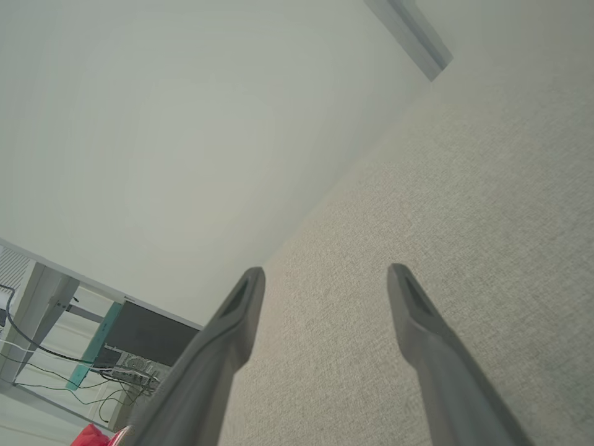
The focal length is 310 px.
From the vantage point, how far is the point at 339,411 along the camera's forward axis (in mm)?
201

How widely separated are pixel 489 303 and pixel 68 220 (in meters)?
0.891

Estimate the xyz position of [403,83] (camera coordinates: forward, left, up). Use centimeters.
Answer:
(64.2, -22.0, 28.7)

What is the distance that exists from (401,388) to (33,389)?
180.2 cm

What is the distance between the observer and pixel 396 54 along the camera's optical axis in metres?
0.615

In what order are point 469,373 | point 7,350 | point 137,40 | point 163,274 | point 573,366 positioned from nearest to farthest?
point 469,373 → point 573,366 → point 137,40 → point 163,274 → point 7,350

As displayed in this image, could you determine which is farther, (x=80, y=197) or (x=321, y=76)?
(x=80, y=197)

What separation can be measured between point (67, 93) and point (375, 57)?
590mm

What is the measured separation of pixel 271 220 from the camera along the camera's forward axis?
31.40 inches

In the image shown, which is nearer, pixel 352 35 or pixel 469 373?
pixel 469 373

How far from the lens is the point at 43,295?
0.980 m

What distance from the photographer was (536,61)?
0.237 metres

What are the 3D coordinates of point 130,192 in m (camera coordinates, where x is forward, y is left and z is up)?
(0.744, 0.382, 0.066)

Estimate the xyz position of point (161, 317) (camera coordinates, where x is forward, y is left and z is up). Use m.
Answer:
(1.746, 0.762, -0.534)

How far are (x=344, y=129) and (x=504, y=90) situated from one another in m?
0.450

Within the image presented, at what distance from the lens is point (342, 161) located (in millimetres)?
721

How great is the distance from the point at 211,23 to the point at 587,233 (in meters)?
0.642

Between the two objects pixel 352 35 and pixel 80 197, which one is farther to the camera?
pixel 80 197

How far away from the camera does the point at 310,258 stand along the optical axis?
1.169 ft

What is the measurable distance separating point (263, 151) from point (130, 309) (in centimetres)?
139.2

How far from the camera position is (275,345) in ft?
1.014

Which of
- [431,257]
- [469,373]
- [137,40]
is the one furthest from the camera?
[137,40]

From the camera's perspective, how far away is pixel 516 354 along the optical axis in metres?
0.135
